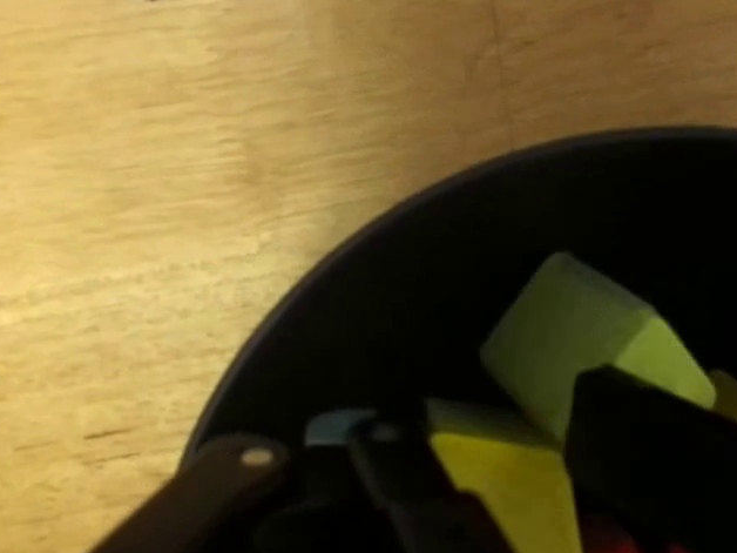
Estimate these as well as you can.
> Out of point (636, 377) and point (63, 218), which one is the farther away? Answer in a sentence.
From the camera's viewpoint, the farther of point (636, 377) and point (63, 218) is point (63, 218).
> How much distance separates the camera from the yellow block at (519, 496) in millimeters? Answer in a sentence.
The picture puts the yellow block at (519, 496) at a depth of 147 millimetres.
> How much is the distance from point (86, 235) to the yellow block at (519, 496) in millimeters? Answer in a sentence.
distance from point (86, 235) to the yellow block at (519, 496) is roughly 126 millimetres
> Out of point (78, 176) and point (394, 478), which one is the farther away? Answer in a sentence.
Of point (78, 176) and point (394, 478), the one farther from the camera is point (78, 176).
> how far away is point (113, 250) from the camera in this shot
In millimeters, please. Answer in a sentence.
The range from the camera to point (113, 250) is 212 millimetres.
